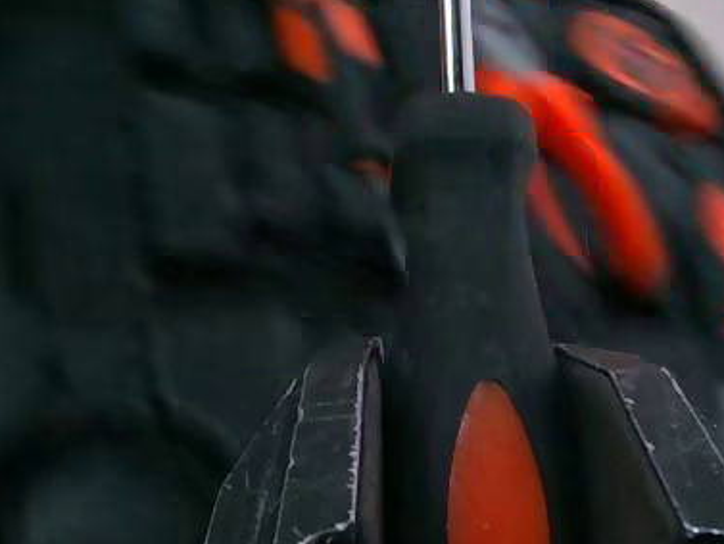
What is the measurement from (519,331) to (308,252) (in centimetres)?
11.6

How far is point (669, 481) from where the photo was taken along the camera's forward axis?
6.3cm

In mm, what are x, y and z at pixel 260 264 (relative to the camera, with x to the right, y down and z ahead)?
(-25, -2, 196)

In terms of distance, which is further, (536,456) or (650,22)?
(650,22)

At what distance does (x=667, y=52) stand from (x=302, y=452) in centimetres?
32.7

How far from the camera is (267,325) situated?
181mm

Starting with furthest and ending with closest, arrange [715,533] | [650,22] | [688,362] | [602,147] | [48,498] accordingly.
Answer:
[650,22] → [602,147] → [688,362] → [48,498] → [715,533]

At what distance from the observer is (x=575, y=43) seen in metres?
0.316

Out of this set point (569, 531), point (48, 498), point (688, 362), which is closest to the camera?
point (569, 531)

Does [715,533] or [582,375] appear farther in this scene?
[582,375]

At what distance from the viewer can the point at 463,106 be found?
0.110 m

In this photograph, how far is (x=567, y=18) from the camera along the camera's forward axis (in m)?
0.327

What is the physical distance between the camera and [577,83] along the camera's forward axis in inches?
11.72

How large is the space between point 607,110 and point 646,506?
259 mm

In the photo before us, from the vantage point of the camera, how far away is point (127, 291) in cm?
18.2

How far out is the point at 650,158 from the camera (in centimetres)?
28.3

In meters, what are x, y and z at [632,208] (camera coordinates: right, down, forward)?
(0.094, -0.022, 0.258)

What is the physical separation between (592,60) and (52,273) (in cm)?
22.9

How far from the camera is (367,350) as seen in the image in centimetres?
9.6

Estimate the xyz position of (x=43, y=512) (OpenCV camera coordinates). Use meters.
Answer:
(-0.060, 0.045, 0.143)

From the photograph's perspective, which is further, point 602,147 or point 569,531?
point 602,147

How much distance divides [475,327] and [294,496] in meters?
0.037
